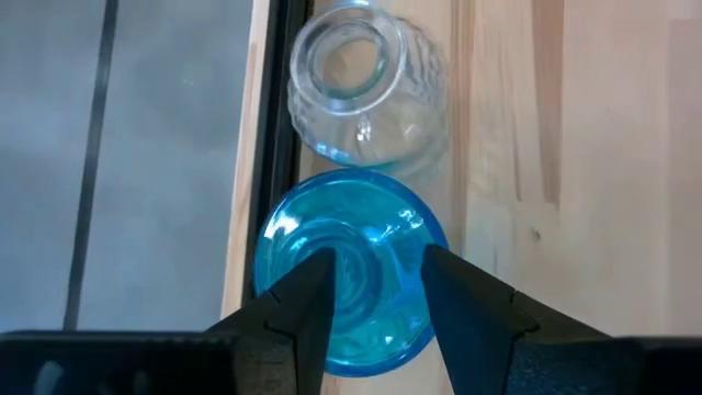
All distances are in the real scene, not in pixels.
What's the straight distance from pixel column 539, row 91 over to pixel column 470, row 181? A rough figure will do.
2 inches
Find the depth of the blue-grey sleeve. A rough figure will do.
Not in view
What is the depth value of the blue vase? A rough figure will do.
4 inches
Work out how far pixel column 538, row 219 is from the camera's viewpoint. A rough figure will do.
6 inches
